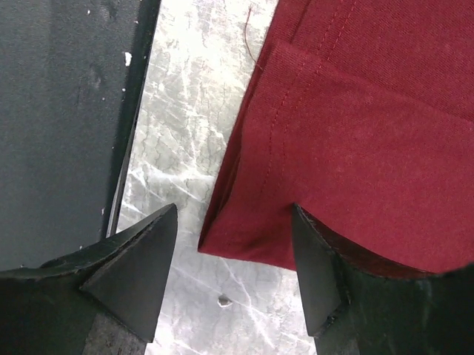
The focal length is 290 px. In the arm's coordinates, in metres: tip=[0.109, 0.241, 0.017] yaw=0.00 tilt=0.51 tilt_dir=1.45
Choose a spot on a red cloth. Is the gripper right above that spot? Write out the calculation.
Red cloth: pixel (352, 129)
Where the gripper would land: (232, 208)
Error right in the image ≈ 0.061 m
Error up in the image ≈ 0.041 m
Image right, in the arm's axes = (cos(yaw), sin(yaw)) = (cos(0.00), sin(0.00)) = (1.000, 0.000)
Image up, in the arm's axes = (-sin(yaw), cos(yaw)) = (0.000, 1.000)
Move = error right · image right + error up · image up = 0.061 · (1.000, 0.000) + 0.041 · (0.000, 1.000) = (0.061, 0.041) m
Target = tip + move = (0.109, 0.241) + (0.061, 0.041) = (0.170, 0.282) m
Distance to move = √(0.061² + 0.041²) = 0.073 m
Lined up (within 0.02 m)? 0.073 ≥ 0.02, so no
